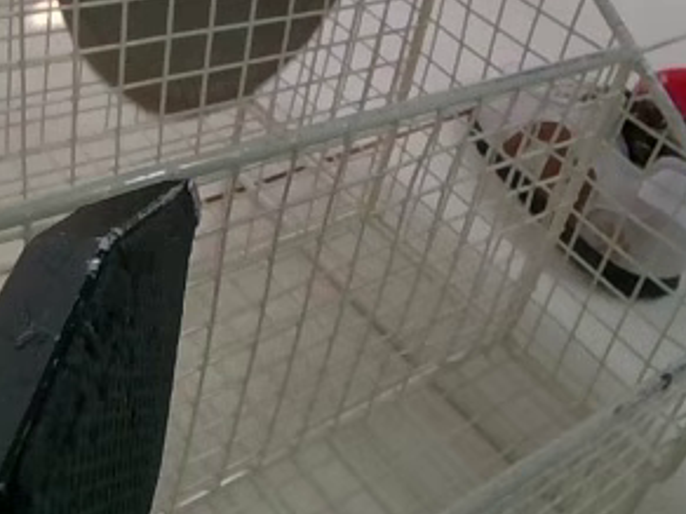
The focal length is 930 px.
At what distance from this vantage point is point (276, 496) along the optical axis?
29.1cm

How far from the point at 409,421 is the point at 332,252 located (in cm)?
8.1

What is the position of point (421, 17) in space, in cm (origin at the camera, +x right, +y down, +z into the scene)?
(2.5, -7.7, 29.1)

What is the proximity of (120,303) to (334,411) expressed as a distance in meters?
0.247

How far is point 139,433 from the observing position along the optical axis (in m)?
0.083

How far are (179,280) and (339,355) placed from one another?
24.5 cm

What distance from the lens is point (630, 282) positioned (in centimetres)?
38.7

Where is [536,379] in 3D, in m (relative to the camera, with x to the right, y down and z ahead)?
(0.072, 0.044, 0.349)

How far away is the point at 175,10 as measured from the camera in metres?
0.241

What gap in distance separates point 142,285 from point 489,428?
0.849ft

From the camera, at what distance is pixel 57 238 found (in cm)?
8.1

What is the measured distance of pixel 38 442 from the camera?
0.063m

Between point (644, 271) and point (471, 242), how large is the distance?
7.2cm

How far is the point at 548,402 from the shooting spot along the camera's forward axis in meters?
0.341

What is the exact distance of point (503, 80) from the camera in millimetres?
201

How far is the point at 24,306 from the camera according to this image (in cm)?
7.2

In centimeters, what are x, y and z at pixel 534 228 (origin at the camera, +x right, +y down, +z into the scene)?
(8.4, -1.3, 40.7)
